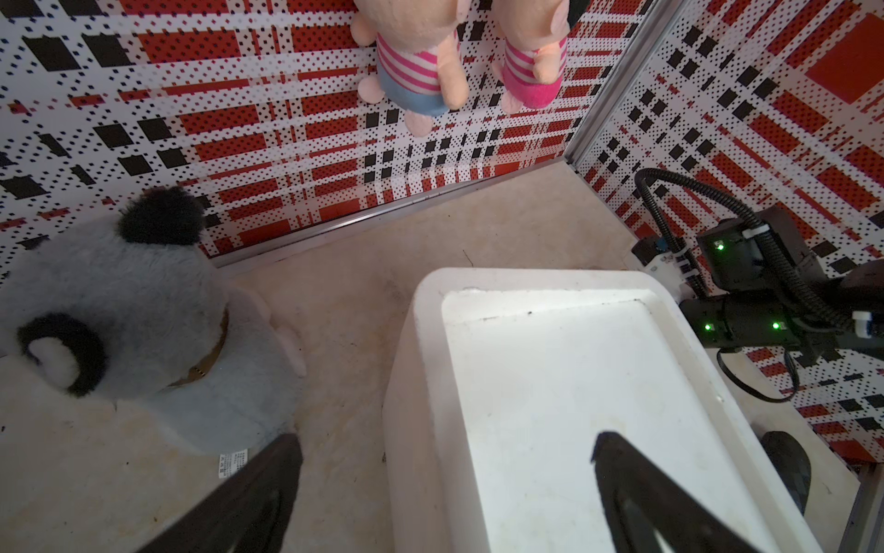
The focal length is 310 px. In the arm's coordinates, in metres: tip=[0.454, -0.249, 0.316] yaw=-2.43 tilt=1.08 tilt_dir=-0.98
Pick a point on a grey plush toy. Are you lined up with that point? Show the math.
Grey plush toy: at (124, 319)
Going straight down, the gripper lands at: (433, 457)
Gap right in the picture ≈ -0.174 m
Gap up in the picture ≈ 0.069 m
Picture right, in the arm's axes = (cos(yaw), sin(yaw)) = (cos(-2.43), sin(-2.43)) = (-0.757, -0.653)
Picture up, in the arm's axes = (-sin(yaw), cos(yaw)) = (0.653, -0.757)
Move = gap right * picture right + gap up * picture up = -0.174 * (-0.757, -0.653) + 0.069 * (0.653, -0.757) = (0.177, 0.061) m
Goal = tip + move = (0.454, -0.249) + (0.177, 0.061) = (0.631, -0.188) m
Length of the move = sqrt(0.177^2 + 0.061^2) = 0.187 m
Lined up (within 0.02 m)? 0.187 >= 0.02, so no
